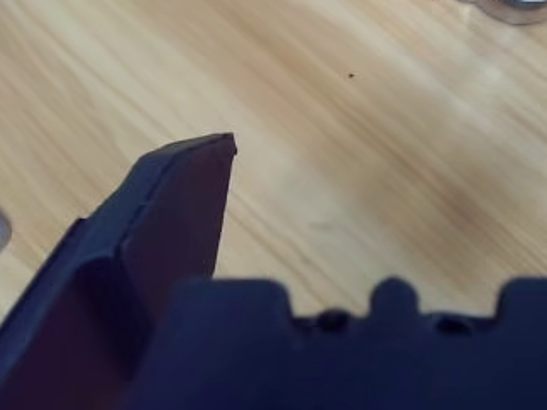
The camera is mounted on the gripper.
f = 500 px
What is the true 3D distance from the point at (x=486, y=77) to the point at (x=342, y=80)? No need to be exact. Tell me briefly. Approximately 9cm.
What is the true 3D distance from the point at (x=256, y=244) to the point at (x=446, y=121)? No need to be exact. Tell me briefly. Approximately 13cm.
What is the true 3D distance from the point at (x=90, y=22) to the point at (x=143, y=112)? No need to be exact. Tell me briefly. Approximately 8cm.
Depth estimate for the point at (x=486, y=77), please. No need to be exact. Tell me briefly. About 27cm from the camera.
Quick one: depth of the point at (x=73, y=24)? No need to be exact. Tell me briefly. It's 35cm away.
